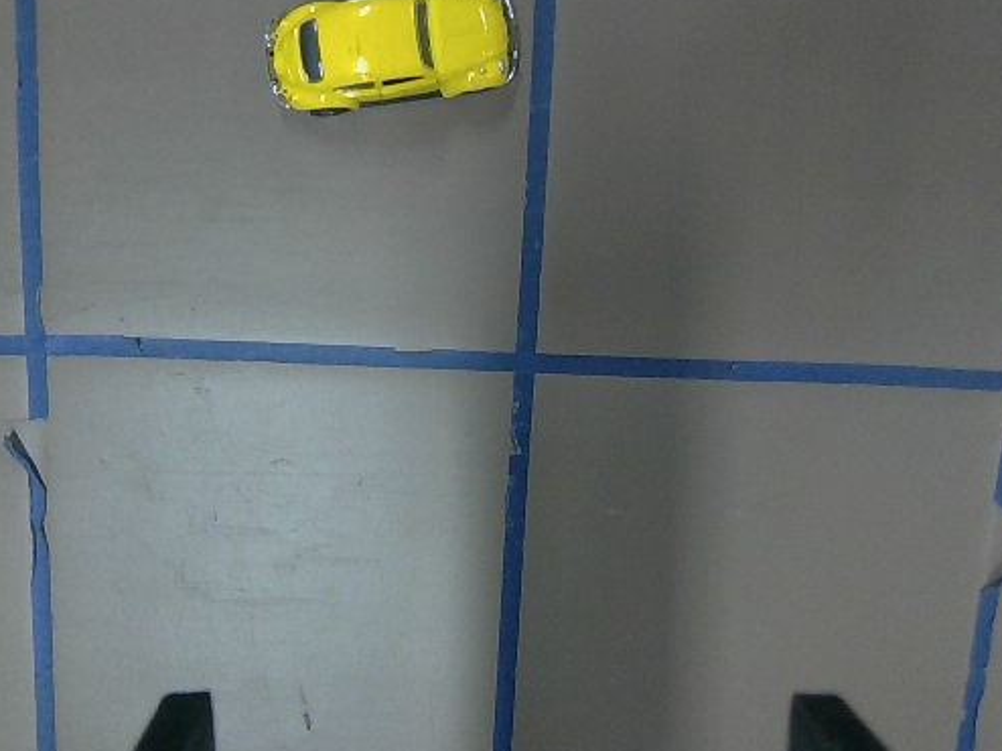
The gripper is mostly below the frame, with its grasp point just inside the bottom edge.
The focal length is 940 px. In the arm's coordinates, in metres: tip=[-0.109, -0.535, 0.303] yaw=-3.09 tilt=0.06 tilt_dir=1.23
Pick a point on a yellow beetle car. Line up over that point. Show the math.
Yellow beetle car: pixel (341, 55)
Spot straight below the gripper: (460, 396)
Offset right in the picture ≈ -0.052 m
Offset up in the picture ≈ 0.158 m
Picture right, in the arm's axes = (cos(yaw), sin(yaw)) = (cos(-3.09), sin(-3.09)) = (-0.999, -0.052)
Picture up, in the arm's axes = (-sin(yaw), cos(yaw)) = (0.052, -0.999)
Move = offset right × picture right + offset up × picture up = -0.052 × (-0.999, -0.052) + 0.158 × (0.052, -0.999) = (0.060, -0.155) m
Target = tip + move = (-0.109, -0.535) + (0.060, -0.155) = (-0.049, -0.690) m
Distance to move = √(0.060² + (-0.155)²) = 0.166 m
Lined up before moving (within 0.02 m)? 0.166 ≥ 0.02, so no
